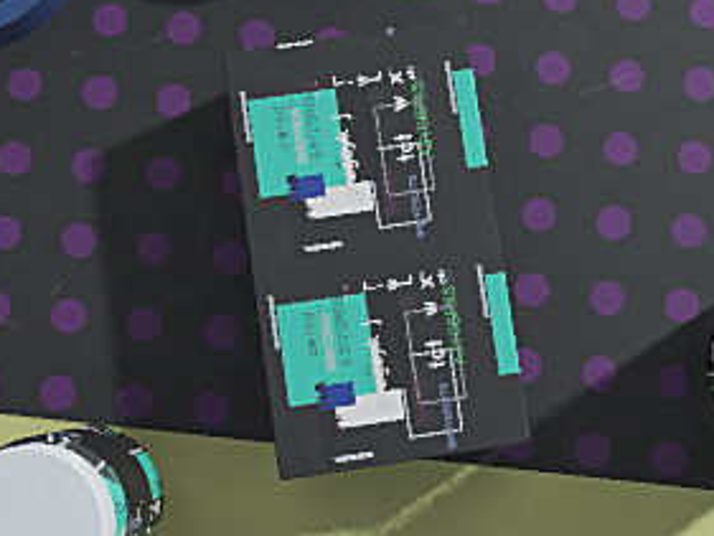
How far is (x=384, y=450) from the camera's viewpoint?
1.637 ft

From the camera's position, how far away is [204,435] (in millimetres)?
563

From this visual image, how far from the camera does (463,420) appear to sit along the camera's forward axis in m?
0.499

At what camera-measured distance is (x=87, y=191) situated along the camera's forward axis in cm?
57.4

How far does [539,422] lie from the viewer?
0.558 meters

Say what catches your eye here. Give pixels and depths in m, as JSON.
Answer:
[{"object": "jar", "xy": [52, 516], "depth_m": 0.463}]

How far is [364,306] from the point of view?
19.85 inches

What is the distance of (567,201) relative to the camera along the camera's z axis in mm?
566
